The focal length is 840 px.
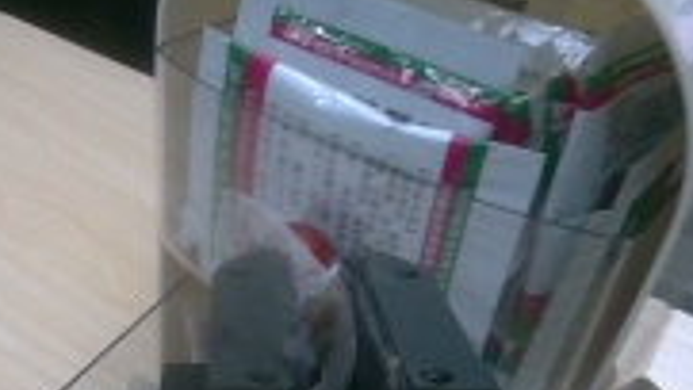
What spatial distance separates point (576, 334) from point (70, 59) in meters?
0.47

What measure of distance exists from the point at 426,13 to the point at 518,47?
0.85 inches

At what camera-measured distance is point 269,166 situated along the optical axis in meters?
0.19

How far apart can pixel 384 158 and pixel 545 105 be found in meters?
0.03

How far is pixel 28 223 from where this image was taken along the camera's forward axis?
409mm

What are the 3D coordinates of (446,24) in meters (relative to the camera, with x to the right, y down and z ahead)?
(0.020, -0.036, 0.184)

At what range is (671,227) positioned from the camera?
0.16 m

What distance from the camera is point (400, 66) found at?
0.628 feet

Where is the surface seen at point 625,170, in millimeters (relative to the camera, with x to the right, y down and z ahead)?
(52, -4, 167)

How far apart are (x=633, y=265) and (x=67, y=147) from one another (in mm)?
377

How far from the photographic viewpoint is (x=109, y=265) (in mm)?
389

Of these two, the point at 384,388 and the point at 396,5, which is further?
the point at 396,5

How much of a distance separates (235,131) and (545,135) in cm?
6.7

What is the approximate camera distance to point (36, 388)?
31.8 centimetres

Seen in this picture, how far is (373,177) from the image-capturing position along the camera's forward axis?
0.17 metres

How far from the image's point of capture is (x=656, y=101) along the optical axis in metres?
0.17

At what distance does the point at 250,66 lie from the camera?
0.18 m

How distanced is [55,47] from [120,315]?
290 mm

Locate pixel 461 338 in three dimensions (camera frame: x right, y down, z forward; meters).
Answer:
(0.011, 0.015, 0.087)
